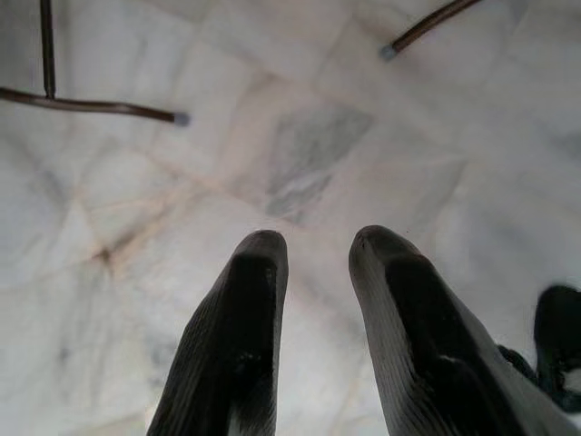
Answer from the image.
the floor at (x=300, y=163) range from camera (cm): 71.5
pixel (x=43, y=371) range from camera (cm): 78.3
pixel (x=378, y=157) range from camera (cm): 69.0
